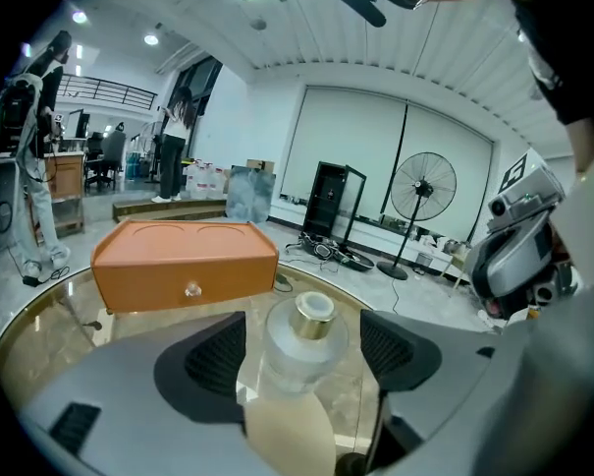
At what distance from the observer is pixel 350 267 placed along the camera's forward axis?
1492 mm

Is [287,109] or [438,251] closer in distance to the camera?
[438,251]

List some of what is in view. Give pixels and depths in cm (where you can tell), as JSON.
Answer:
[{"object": "standing fan", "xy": [420, 190], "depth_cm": 127.8}, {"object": "bottle", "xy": [305, 327]}]

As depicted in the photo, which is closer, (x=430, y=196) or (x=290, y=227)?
(x=430, y=196)

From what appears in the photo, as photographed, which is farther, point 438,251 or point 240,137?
point 240,137

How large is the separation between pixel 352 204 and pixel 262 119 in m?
2.246

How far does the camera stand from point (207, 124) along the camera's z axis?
8.989 feet

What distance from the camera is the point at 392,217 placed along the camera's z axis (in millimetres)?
2030

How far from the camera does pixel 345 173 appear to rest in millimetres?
1622

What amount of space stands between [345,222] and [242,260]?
77.34 inches

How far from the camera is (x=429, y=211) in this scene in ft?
4.122

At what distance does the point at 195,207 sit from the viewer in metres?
2.024

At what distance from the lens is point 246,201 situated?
205.9cm

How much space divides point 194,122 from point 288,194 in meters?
3.777

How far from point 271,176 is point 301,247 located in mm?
1272

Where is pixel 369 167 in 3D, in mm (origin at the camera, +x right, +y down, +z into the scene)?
(1114, -1093, 2024)

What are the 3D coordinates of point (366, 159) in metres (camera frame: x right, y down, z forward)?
(1.071, -1.219, 2.013)

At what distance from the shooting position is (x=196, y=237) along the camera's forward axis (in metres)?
0.211
